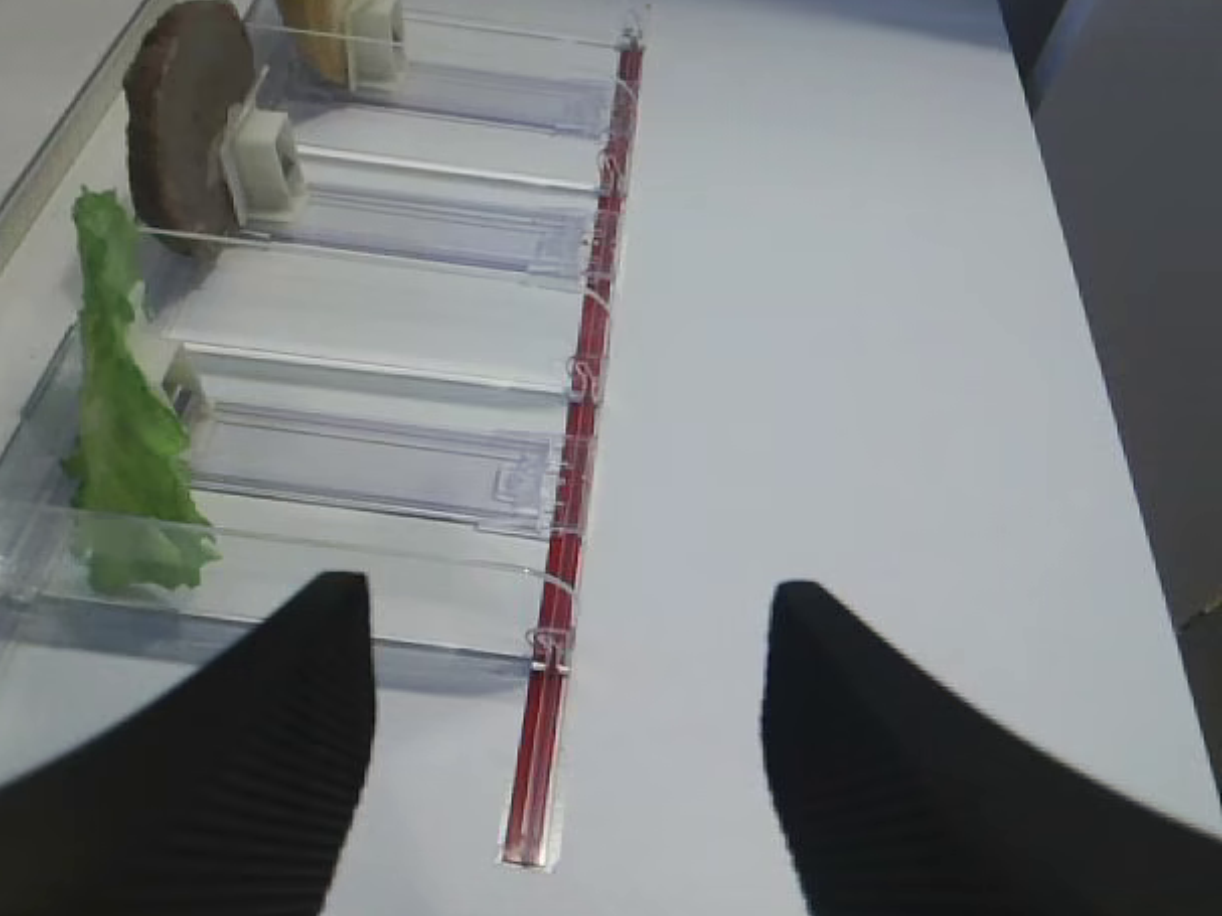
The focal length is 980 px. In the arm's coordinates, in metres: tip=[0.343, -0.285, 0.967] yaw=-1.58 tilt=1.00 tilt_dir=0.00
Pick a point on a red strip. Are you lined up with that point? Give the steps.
Red strip: pixel (540, 741)
Going straight down, the gripper lands at: (582, 894)
Gap right in the image ~ -0.011 m
Gap up in the image ~ 0.040 m
Image right, in the arm's axes = (cos(yaw), sin(yaw)) = (cos(-1.58), sin(-1.58)) = (-0.009, -1.000)
Image up, in the arm's axes = (-sin(yaw), cos(yaw)) = (1.000, -0.009)
Move = gap right * image right + gap up * image up = -0.011 * (-0.009, -1.000) + 0.040 * (1.000, -0.009) = (0.040, 0.011) m
Goal = tip + move = (0.343, -0.285) + (0.040, 0.011) = (0.383, -0.274) m
Length of the move = sqrt(0.040**2 + 0.011**2) = 0.041 m
Lined up (within 0.02 m)? 0.041 >= 0.02, so no
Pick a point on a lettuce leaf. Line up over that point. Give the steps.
Lettuce leaf: pixel (127, 466)
Going straight down, the gripper lands at: (582, 894)
Gap right in the image ~ -0.121 m
Gap up in the image ~ 0.094 m
Image right, in the arm's axes = (cos(yaw), sin(yaw)) = (cos(-1.58), sin(-1.58)) = (-0.009, -1.000)
Image up, in the arm's axes = (-sin(yaw), cos(yaw)) = (1.000, -0.009)
Move = gap right * image right + gap up * image up = -0.121 * (-0.009, -1.000) + 0.094 * (1.000, -0.009) = (0.095, 0.120) m
Goal = tip + move = (0.343, -0.285) + (0.095, 0.120) = (0.438, -0.165) m
Length of the move = sqrt(0.095**2 + 0.120**2) = 0.153 m
Lined up before moving (within 0.02 m)? 0.153 >= 0.02, so no
